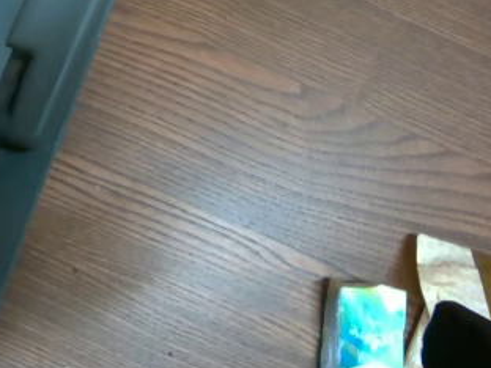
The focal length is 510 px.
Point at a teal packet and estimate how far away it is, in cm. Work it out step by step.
Pixel: (362, 309)
Edge pixels: (323, 334), (403, 342)
Span in the image = sqrt((403 - 323)**2 + (342 - 334)**2) = 80 px
Physical span ~ 5.4 cm
Depth = focal length * physical span / span in the image = 510 * 5.4 / 80 = 34.4 cm
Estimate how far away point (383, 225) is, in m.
0.40
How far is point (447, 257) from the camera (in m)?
0.38
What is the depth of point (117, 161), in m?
0.38
